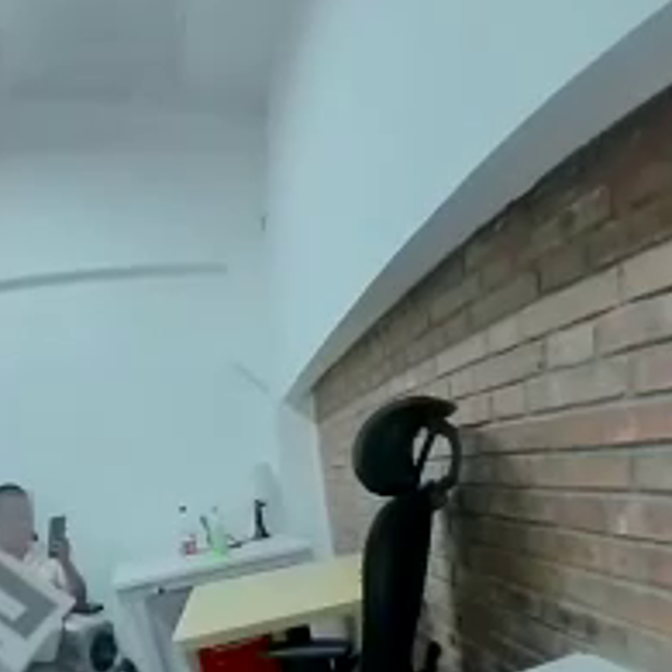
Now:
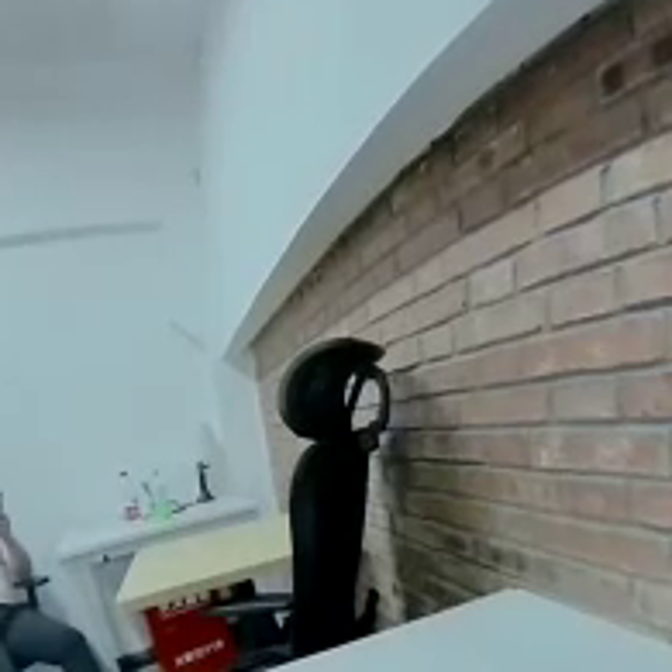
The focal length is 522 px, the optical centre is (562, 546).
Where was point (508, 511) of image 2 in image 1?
[581, 575]
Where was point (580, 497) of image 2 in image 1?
[660, 568]
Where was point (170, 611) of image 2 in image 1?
[221, 648]
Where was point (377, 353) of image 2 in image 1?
[448, 409]
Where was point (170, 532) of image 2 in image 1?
[226, 569]
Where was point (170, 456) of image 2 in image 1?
[228, 493]
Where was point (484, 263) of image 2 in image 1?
[562, 326]
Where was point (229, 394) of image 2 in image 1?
[289, 435]
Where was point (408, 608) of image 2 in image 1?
[465, 660]
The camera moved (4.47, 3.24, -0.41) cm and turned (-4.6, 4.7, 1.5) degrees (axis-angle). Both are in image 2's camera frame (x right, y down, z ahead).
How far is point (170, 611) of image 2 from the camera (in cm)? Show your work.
In image 1: (221, 648)
Lens distortion: too large to triangulate
Depth by eye ≈ 175.8 cm
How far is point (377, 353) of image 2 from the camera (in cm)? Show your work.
In image 1: (448, 409)
Lens distortion: too large to triangulate
Depth by eye ≈ 80.8 cm
